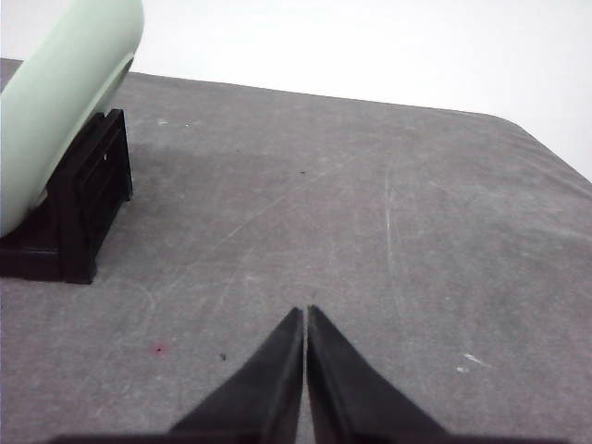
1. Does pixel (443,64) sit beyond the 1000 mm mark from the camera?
No.
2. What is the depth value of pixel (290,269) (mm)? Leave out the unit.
320
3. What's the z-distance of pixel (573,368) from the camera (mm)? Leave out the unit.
276
